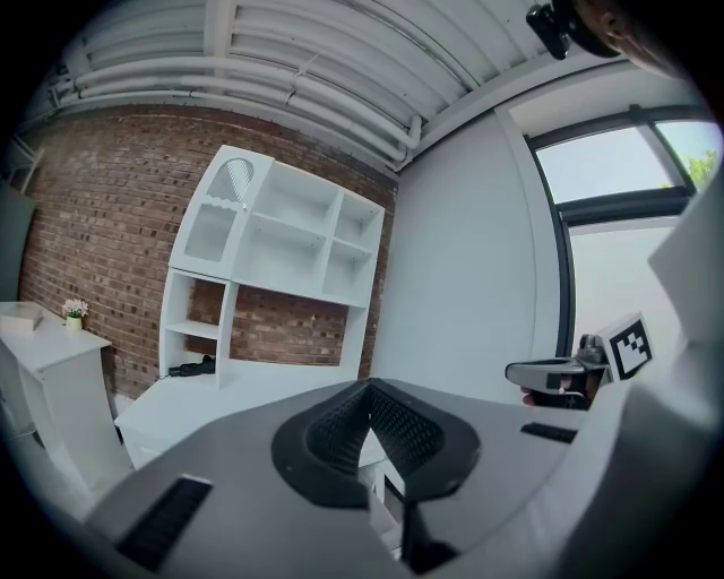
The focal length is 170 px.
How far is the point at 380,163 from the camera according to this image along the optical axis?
4.396ft

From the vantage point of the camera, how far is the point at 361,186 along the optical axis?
52.02 inches

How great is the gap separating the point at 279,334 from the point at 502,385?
46.95 inches

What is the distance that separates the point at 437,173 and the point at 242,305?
161.9 cm

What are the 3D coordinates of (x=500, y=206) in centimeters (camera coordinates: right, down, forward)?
(67.9, -42.0, 65.9)

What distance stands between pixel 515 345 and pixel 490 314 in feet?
0.557

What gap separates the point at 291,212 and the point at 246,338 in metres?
0.824

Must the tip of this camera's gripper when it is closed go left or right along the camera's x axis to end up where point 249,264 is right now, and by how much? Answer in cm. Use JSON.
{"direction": "left", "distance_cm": 63.5}

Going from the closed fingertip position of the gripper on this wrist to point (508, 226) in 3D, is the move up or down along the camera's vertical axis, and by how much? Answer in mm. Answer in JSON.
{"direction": "up", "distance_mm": 351}

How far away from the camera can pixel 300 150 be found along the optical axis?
1.052m

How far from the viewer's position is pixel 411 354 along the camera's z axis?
3.281 feet

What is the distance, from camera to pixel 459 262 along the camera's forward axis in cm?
83.9

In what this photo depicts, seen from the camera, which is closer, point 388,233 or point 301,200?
point 301,200

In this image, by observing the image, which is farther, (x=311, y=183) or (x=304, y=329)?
(x=304, y=329)

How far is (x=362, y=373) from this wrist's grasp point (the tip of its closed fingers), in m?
1.325

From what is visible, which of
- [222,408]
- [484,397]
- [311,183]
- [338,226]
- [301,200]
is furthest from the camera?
[338,226]

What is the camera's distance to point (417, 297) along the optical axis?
1054 millimetres

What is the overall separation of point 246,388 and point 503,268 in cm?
131.8

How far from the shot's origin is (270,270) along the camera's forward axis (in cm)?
89.7

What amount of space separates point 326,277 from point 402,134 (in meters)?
1.177

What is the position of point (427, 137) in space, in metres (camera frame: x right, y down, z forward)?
(0.523, -1.265, 1.072)

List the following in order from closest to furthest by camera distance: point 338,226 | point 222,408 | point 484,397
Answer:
point 222,408
point 484,397
point 338,226

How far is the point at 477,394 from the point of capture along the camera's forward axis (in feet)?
1.959

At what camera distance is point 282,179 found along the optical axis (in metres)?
0.809

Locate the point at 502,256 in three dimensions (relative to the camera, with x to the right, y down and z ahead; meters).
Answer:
(0.630, -0.157, 0.638)

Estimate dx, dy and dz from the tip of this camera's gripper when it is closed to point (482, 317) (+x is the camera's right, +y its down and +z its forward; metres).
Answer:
(0.532, 0.067, 0.569)

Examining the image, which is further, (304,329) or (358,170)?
(358,170)
